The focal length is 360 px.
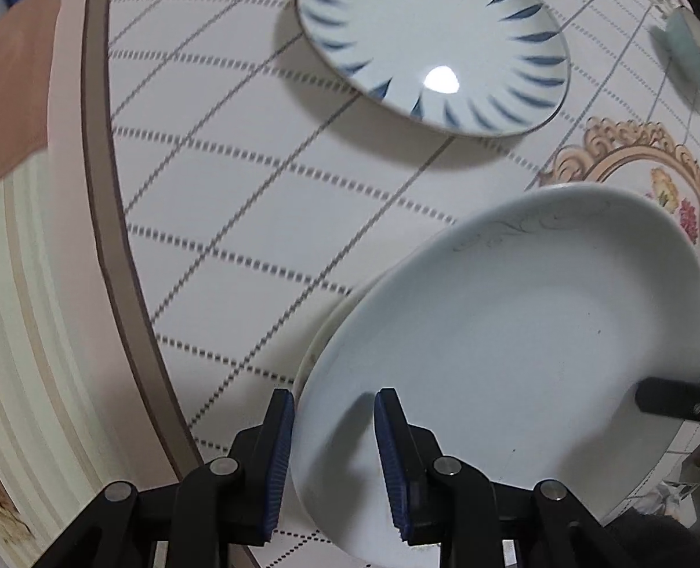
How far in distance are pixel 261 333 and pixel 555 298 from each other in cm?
13.4

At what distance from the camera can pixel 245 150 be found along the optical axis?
0.17 meters

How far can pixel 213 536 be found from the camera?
0.156 ft

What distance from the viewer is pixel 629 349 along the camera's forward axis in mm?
126

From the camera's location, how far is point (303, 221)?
0.17m

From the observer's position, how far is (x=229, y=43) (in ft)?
0.53

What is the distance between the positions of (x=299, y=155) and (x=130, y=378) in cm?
15.1

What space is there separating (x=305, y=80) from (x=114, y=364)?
18.8 cm

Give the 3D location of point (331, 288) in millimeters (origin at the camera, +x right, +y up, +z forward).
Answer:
(-9, -2, 174)

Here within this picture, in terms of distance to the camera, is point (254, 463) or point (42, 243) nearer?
point (254, 463)

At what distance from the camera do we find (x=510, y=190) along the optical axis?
182mm

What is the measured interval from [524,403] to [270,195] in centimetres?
14.9

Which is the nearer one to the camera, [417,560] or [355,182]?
[417,560]

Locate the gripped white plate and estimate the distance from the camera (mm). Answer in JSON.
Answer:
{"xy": [521, 351], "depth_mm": 121}

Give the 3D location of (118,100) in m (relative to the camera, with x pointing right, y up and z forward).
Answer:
(-0.133, 0.111, 0.155)

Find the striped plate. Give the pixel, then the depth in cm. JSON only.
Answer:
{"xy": [438, 80], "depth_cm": 17.4}

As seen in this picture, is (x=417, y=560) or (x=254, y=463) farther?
(x=417, y=560)

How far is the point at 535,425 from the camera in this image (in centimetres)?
12.9

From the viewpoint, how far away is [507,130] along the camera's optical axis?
0.17 metres
